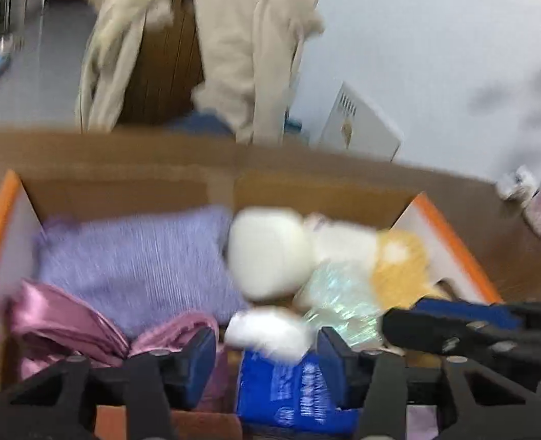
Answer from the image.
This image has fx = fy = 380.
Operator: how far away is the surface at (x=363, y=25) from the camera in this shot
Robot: Around 1226 mm.
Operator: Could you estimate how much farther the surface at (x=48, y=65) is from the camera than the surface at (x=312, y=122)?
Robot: Around 601 mm.
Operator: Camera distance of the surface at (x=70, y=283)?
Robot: Around 206 mm.
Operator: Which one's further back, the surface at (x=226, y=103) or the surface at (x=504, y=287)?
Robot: The surface at (x=226, y=103).
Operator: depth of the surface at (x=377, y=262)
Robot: Around 268 mm.
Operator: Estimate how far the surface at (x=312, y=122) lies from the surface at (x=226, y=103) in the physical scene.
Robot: Around 763 mm.
